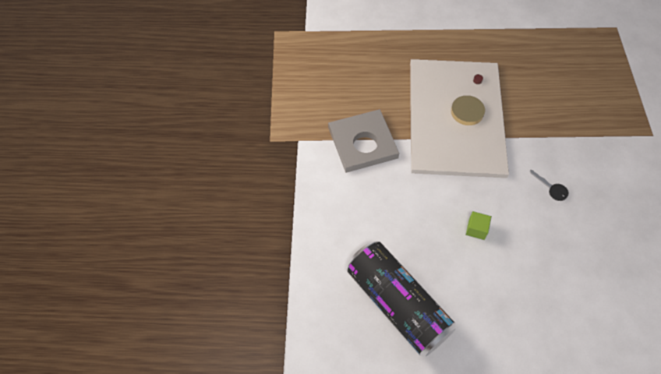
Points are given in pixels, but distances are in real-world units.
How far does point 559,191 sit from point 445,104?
7.6 inches
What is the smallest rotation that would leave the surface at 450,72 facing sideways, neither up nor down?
90°
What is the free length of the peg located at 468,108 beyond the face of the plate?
0.3 inches
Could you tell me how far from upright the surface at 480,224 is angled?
89°
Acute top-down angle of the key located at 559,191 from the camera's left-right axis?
38°
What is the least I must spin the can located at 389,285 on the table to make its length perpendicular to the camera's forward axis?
51°
